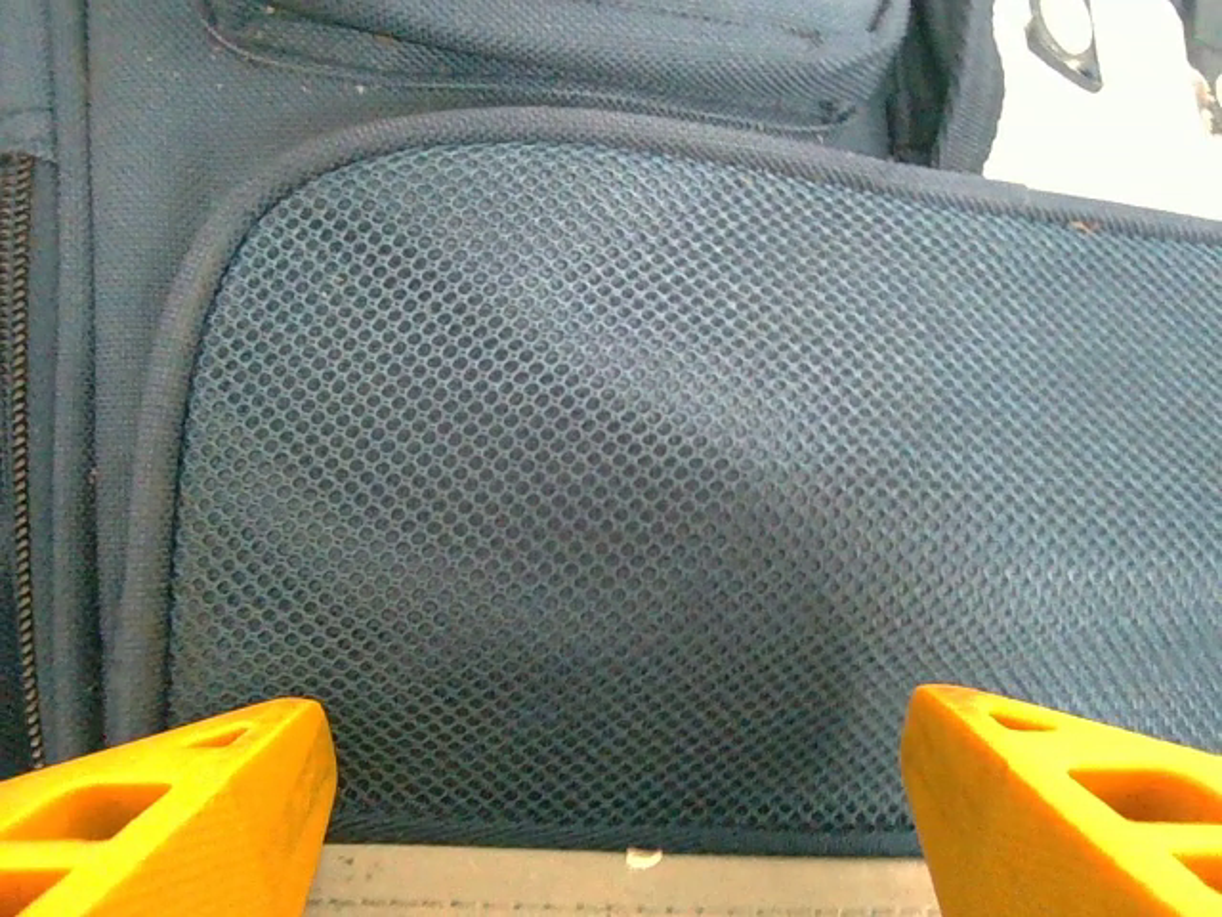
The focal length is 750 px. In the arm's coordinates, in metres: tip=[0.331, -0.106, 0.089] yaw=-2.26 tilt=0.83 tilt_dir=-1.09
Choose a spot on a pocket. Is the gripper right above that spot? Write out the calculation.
Pocket: at (596, 449)
Spot straight below the gripper: (592, 723)
Error right in the image ≈ -0.005 m
Error up in the image ≈ 0.034 m
Image right, in the arm's axes = (cos(yaw), sin(yaw)) = (cos(-2.26), sin(-2.26)) = (-0.636, -0.772)
Image up, in the arm's axes = (-sin(yaw), cos(yaw)) = (0.772, -0.636)
Move = error right × image right + error up × image up = -0.005 × (-0.636, -0.772) + 0.034 × (0.772, -0.636) = (0.029, -0.018) m
Goal = tip + move = (0.331, -0.106) + (0.029, -0.018) = (0.360, -0.124) m
Distance to move = √(0.029² + (-0.018)²) = 0.034 m
Lined up (within 0.02 m)? 0.034 ≥ 0.02, so no
